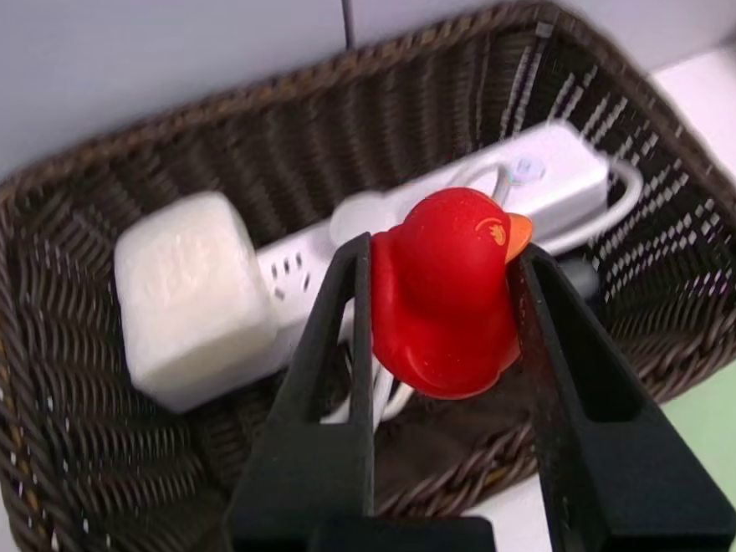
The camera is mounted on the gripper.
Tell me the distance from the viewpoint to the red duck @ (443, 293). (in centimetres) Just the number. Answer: 11.4
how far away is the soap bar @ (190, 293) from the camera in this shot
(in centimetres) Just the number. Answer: 23.0
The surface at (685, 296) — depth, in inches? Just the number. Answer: 9.1
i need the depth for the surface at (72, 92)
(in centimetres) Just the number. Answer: 22.2
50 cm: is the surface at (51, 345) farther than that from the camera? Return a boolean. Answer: false
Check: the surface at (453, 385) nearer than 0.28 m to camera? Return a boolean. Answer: true
